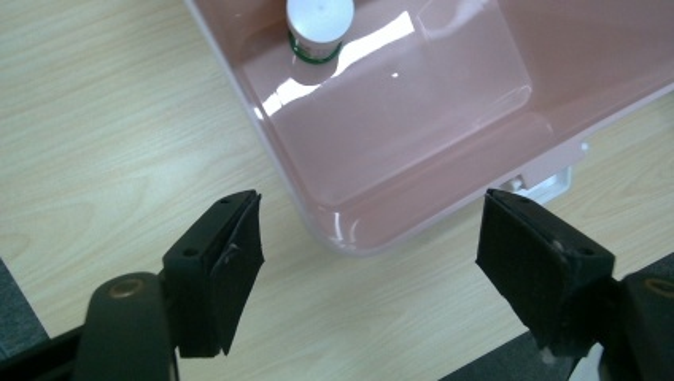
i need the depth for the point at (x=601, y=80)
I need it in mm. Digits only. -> 219
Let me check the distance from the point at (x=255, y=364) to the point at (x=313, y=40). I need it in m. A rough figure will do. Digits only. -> 0.24
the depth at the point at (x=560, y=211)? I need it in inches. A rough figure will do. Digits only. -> 12
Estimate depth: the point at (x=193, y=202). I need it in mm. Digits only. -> 256
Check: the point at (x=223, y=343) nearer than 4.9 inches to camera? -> Yes
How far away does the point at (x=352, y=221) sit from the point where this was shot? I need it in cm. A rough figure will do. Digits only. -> 27
